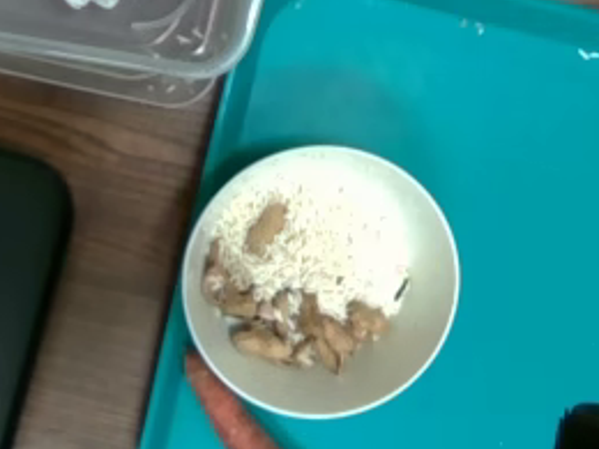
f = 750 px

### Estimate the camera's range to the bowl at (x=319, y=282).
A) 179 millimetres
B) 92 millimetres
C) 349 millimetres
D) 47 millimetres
C) 349 millimetres

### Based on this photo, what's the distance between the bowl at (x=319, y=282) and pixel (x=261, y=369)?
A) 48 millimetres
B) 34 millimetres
A) 48 millimetres

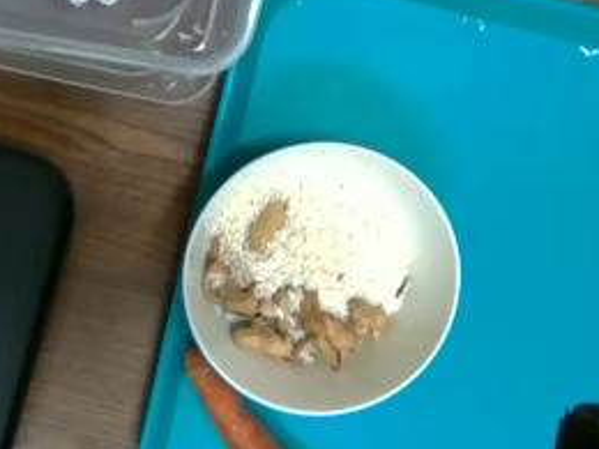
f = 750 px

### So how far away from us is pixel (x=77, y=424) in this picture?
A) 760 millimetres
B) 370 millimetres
B) 370 millimetres

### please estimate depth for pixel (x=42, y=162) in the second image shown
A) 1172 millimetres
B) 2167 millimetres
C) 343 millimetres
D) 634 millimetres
C) 343 millimetres

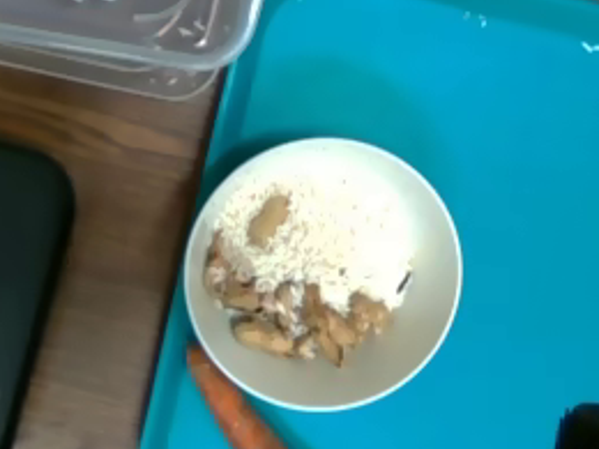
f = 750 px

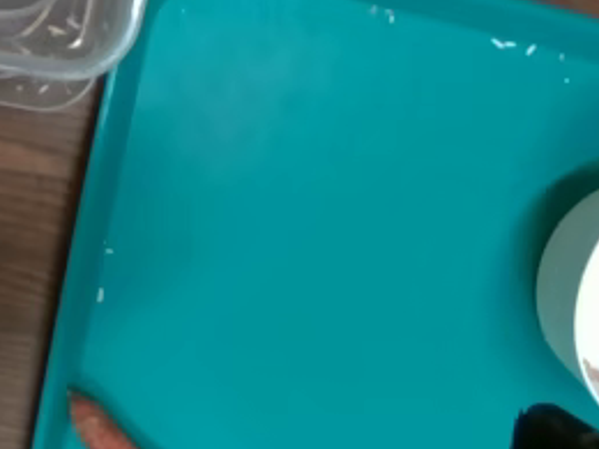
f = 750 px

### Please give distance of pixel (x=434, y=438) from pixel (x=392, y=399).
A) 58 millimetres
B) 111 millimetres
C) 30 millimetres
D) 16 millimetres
C) 30 millimetres

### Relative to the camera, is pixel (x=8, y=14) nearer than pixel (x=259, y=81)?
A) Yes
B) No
A) Yes

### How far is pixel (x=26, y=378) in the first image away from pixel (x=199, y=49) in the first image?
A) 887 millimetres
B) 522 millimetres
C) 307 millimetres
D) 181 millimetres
D) 181 millimetres

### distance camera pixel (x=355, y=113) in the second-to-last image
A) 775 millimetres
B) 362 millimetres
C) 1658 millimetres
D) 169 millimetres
B) 362 millimetres

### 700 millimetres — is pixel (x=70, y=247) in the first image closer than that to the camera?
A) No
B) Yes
B) Yes

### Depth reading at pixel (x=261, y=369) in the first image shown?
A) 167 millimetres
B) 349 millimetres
B) 349 millimetres

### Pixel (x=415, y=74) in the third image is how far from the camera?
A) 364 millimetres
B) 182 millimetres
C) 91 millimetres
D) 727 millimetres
A) 364 millimetres

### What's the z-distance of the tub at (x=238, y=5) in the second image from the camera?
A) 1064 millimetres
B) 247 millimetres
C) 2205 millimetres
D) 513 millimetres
B) 247 millimetres

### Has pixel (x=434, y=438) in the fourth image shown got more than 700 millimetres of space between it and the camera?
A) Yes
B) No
B) No

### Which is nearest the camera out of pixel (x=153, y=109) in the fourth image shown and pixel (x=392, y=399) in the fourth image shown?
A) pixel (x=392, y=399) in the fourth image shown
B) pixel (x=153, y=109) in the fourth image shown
B) pixel (x=153, y=109) in the fourth image shown

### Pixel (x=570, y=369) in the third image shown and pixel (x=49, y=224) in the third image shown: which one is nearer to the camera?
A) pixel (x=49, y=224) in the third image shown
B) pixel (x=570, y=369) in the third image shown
A) pixel (x=49, y=224) in the third image shown

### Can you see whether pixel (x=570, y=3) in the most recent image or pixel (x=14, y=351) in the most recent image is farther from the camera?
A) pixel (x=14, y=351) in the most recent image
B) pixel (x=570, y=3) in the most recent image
B) pixel (x=570, y=3) in the most recent image

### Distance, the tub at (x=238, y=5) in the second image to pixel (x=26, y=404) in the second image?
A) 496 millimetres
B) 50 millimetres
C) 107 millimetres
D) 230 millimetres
D) 230 millimetres

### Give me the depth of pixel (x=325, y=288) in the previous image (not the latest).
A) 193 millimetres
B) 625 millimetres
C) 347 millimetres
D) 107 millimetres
C) 347 millimetres

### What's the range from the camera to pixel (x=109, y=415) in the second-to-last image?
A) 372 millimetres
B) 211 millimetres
A) 372 millimetres

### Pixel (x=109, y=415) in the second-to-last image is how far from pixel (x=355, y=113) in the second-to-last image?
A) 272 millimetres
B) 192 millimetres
B) 192 millimetres

